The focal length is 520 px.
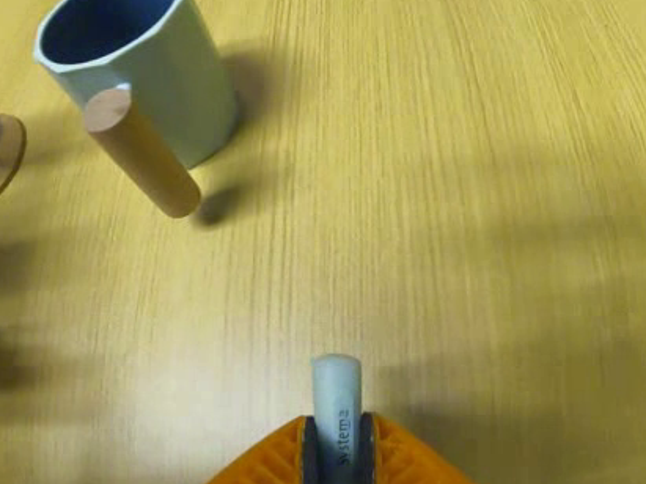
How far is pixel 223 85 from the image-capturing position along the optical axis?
247 millimetres

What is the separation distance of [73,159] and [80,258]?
7.6cm

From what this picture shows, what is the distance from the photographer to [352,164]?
25.4 cm

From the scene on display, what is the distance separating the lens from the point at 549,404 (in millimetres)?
193

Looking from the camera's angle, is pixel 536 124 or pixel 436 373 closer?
pixel 436 373

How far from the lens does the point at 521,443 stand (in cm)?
18.8

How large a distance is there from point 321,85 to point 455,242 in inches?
5.05

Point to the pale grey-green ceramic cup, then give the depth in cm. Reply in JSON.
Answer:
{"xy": [139, 58], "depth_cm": 17.9}

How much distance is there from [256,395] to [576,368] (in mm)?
141

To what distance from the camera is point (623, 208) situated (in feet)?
0.727

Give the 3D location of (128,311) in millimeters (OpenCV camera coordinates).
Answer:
(-97, 40, 238)

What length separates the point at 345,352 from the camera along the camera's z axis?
0.217m

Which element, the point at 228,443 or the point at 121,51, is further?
the point at 228,443

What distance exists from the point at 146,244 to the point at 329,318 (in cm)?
10.4

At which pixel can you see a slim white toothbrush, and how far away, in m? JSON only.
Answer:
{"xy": [337, 407], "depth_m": 0.132}

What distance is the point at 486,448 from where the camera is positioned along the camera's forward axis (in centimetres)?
19.0

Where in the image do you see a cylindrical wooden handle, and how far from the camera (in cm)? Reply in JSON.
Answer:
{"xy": [140, 151], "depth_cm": 17.8}

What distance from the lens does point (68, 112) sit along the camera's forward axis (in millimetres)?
300

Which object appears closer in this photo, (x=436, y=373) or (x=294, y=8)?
(x=436, y=373)

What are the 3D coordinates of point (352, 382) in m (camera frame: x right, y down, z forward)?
(0.008, 0.044, 0.136)
